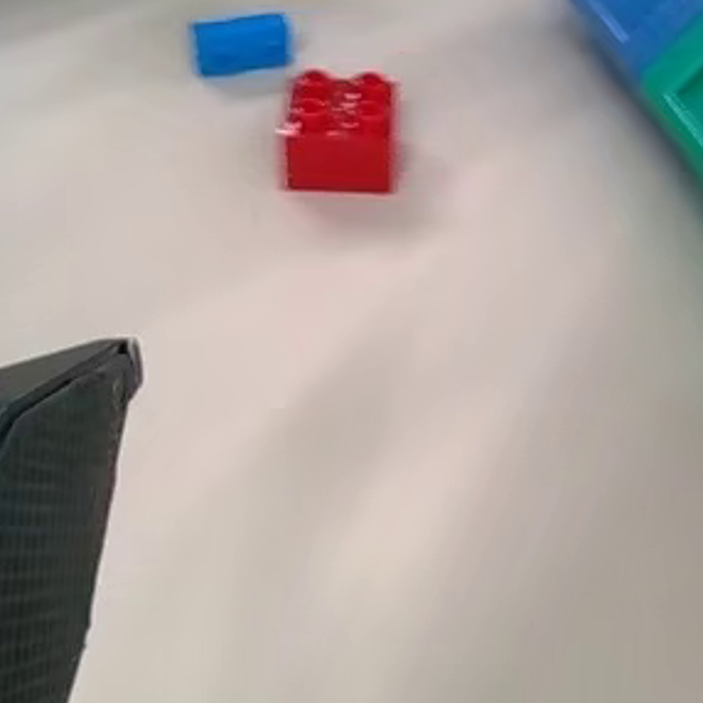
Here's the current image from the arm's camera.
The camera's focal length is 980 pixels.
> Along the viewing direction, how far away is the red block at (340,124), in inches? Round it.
Approximately 11 inches.
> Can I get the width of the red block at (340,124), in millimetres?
31 millimetres
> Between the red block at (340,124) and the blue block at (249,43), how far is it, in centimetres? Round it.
~6 centimetres
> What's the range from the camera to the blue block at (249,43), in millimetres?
Looks like 311 millimetres.
